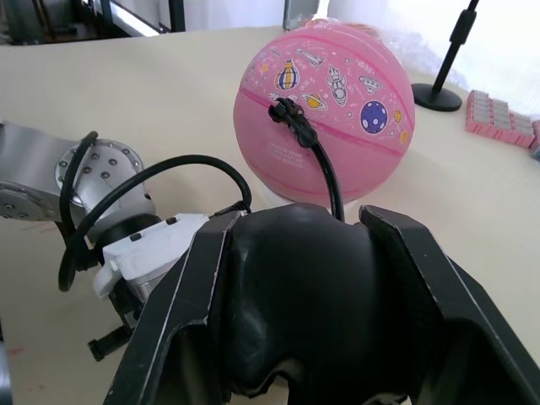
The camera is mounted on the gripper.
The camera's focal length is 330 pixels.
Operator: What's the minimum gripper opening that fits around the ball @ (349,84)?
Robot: Just about 15.6 centimetres.
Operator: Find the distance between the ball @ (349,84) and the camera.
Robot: 24.9 centimetres or so.
